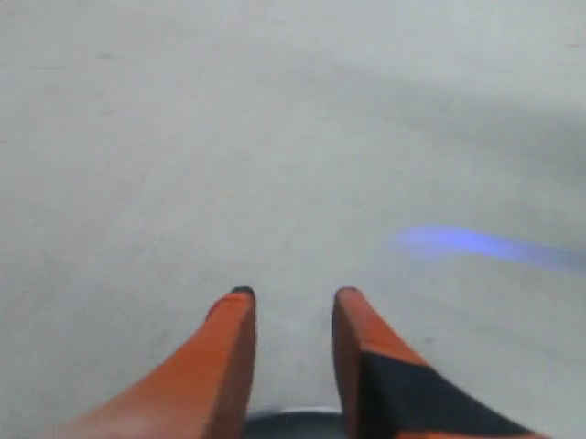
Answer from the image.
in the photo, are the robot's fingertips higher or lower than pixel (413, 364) higher
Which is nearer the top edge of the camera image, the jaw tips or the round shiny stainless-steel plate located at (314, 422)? the jaw tips
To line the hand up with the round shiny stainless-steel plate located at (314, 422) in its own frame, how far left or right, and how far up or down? right by 1.0 centimetres; down by 12.5 centimetres
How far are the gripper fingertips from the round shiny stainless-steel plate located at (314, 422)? 15.0 centimetres
